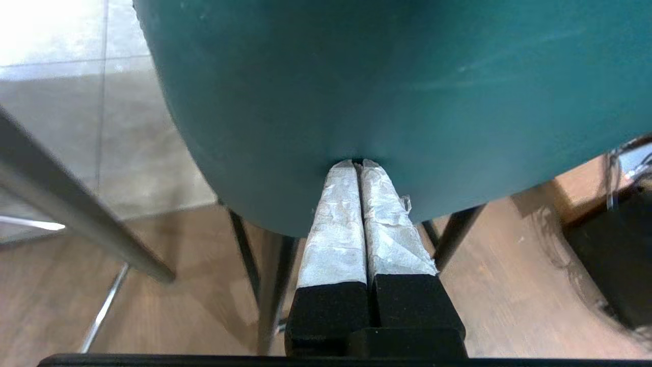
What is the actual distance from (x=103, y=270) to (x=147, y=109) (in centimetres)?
46.8

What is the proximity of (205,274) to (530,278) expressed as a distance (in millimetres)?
816

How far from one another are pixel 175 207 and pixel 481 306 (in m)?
0.782

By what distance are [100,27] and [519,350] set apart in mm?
1537

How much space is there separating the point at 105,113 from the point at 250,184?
973 millimetres

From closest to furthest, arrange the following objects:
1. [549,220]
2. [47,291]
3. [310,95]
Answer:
[310,95]
[47,291]
[549,220]

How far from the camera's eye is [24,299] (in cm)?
65.5

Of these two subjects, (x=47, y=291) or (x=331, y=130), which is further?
(x=47, y=291)

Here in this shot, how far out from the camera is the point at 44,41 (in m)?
1.017

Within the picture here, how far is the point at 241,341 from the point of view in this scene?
2.238 feet

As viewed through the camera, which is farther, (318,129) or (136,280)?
(136,280)

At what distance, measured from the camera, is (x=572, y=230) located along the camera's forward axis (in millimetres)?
853

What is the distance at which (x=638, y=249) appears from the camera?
70.8 centimetres

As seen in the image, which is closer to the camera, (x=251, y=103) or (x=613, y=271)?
(x=251, y=103)

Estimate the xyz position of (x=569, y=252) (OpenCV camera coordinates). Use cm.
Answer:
(64.6, 16.7, 87.5)

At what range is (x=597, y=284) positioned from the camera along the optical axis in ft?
2.641

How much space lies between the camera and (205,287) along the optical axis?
72.4cm

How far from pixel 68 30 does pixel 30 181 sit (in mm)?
1043

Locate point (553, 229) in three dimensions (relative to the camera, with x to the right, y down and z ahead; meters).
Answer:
(0.638, 0.113, 0.925)

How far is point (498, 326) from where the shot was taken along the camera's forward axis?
0.784 meters

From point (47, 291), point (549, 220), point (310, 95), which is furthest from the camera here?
point (549, 220)

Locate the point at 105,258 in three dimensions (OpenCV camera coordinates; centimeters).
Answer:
(-48.4, 15.2, 72.1)

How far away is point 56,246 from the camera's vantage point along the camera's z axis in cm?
71.5
